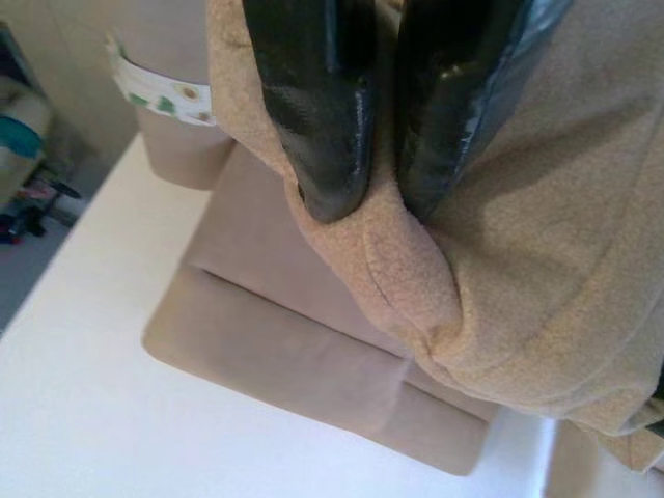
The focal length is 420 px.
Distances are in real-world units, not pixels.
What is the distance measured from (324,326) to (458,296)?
30.27 inches

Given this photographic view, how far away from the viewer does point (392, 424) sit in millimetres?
875

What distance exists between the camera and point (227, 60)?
3.30 inches

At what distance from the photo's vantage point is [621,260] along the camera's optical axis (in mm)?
99

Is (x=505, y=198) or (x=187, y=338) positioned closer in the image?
(x=505, y=198)

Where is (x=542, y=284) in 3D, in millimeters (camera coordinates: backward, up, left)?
(-99, -9, -50)

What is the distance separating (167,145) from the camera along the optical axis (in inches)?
33.27

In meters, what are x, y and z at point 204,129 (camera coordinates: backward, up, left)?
(-0.808, 0.224, 0.243)

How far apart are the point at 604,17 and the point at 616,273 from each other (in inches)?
2.25

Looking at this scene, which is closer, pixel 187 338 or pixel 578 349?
pixel 578 349

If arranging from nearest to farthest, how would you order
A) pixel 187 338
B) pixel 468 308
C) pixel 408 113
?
pixel 408 113 → pixel 468 308 → pixel 187 338

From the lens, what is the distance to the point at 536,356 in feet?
0.32

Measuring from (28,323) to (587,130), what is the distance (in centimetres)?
115.4

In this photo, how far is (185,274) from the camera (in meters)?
0.84

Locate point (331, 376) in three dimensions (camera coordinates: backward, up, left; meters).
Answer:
(-0.848, -0.267, -0.002)

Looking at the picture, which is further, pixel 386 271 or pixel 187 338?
pixel 187 338

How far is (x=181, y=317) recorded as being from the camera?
836 millimetres

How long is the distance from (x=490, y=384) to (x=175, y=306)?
816mm

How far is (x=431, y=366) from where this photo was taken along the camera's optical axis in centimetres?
10.9

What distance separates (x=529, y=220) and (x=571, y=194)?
0.039 ft

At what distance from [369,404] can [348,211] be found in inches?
33.27

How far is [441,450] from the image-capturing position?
0.90 metres

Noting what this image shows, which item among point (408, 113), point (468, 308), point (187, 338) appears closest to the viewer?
point (408, 113)
